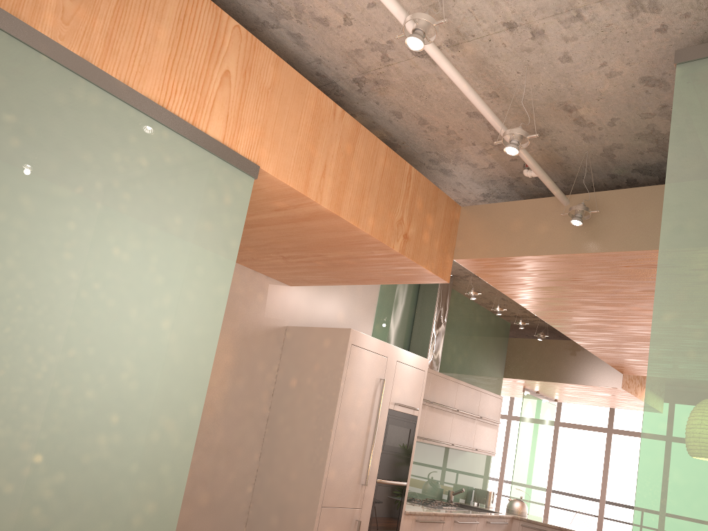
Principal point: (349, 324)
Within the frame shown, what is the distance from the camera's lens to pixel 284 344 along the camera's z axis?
5226 mm

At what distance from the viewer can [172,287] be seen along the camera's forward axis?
2560 millimetres

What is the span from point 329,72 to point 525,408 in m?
6.90

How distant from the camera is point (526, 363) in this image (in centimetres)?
830

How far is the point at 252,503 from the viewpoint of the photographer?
4.99m

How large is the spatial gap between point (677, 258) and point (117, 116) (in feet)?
7.35

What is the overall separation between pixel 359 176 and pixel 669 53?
1.62 metres

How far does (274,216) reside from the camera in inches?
141

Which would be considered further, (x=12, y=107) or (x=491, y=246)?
(x=491, y=246)

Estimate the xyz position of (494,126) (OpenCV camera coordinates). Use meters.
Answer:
(0.74, -1.01, 3.11)

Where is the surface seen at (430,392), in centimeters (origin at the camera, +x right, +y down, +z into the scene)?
(84, 70, 631)

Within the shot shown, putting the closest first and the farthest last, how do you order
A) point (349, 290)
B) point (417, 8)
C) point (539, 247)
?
1. point (417, 8)
2. point (539, 247)
3. point (349, 290)

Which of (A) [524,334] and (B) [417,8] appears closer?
(B) [417,8]

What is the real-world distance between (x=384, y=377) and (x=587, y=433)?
8.14 meters

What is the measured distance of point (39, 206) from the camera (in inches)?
84.3

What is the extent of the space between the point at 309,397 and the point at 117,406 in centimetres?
259

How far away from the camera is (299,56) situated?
3305 mm

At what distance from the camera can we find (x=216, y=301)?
2.74 m

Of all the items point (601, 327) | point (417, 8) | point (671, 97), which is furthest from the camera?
point (601, 327)

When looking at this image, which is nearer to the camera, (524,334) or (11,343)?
(11,343)

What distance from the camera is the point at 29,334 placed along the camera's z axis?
2.12 metres

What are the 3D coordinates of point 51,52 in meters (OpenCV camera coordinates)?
(-1.05, -0.96, 2.15)

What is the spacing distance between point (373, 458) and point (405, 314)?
201cm
